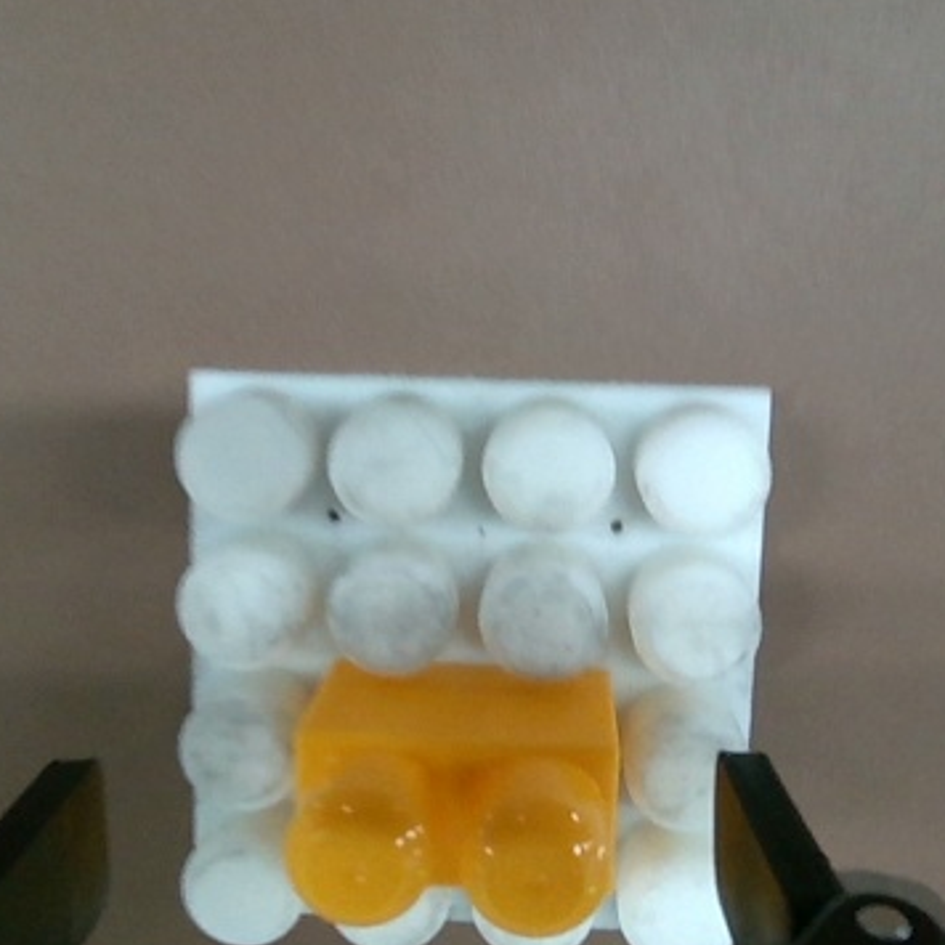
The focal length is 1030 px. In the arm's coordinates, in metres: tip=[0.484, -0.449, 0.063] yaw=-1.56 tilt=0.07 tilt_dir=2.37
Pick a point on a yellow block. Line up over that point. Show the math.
Yellow block: at (460, 787)
Going straight down, the gripper lands at: (435, 684)
Error right in the image ≈ 0.006 m
Error up in the image ≈ -0.012 m
Image right, in the arm's axes = (cos(yaw), sin(yaw)) = (cos(-1.56), sin(-1.56)) = (0.011, -1.000)
Image up, in the arm's axes = (-sin(yaw), cos(yaw)) = (1.000, 0.011)
Move = error right × image right + error up × image up = 0.006 × (0.011, -1.000) + (-0.012) × (1.000, 0.011) = (-0.012, -0.006) m
Target = tip + move = (0.484, -0.449) + (-0.012, -0.006) = (0.472, -0.455) m
Length of the move = √((-0.012)² + (-0.006)²) = 0.013 m
Lined up before the move (within 0.02 m)? 0.013 < 0.02, so yes
